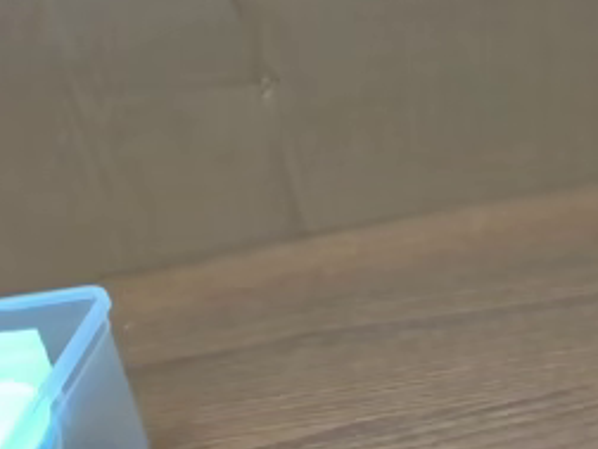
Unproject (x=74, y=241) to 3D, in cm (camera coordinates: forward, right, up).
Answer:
(67.1, -19.0, -1.5)

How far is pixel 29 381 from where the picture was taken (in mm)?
429

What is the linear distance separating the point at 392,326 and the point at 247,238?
0.204 metres

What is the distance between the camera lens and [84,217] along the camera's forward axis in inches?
26.04

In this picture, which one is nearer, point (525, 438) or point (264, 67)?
point (525, 438)

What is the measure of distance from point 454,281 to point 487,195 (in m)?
0.125

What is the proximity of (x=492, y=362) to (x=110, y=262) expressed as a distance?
14.68 inches

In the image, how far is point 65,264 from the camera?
682mm

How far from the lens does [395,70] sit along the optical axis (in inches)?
22.92

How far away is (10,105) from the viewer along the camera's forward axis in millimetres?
627

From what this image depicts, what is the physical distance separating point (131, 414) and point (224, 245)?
256mm

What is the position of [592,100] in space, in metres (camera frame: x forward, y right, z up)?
(0.574, 0.223, 0.094)

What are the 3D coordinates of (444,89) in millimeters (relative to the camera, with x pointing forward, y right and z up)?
(584, 112, 102)

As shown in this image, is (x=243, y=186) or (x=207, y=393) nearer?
(x=207, y=393)

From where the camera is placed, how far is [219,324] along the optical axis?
1.806 ft

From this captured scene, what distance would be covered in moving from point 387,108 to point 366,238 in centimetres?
10.4

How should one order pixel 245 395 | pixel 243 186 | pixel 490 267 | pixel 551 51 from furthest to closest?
1. pixel 243 186
2. pixel 551 51
3. pixel 490 267
4. pixel 245 395

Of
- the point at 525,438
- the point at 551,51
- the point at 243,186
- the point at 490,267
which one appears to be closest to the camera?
the point at 525,438

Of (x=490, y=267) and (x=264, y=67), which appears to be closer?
(x=490, y=267)

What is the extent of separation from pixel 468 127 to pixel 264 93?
16.0cm

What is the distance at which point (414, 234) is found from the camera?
599 millimetres

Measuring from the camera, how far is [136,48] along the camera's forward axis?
59.7 cm

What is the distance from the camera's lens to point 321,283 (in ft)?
1.850
